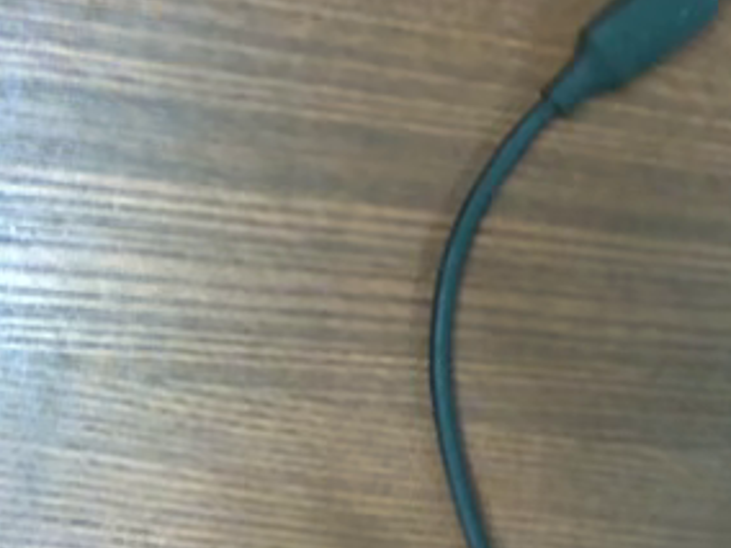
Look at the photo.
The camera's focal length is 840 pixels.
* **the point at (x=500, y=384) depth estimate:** 160 millimeters
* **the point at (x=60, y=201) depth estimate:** 155 millimeters
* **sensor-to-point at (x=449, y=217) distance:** 161 millimeters
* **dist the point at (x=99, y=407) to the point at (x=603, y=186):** 103 millimeters
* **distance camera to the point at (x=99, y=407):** 154 millimeters
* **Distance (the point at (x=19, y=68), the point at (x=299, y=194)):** 51 millimeters
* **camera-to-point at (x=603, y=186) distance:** 163 millimeters
